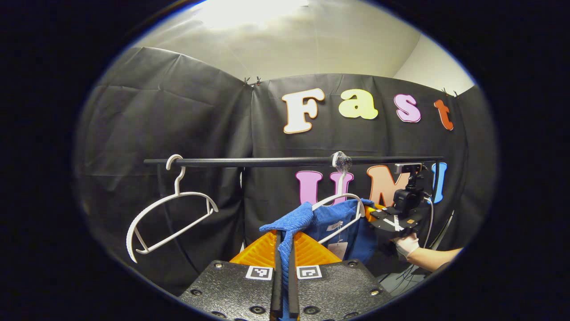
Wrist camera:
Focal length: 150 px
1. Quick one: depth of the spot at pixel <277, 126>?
32.3 in
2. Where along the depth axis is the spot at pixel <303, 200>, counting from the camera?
29.9 in
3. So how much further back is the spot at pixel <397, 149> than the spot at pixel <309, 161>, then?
13.6 in
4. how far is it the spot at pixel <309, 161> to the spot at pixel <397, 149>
26.2 in
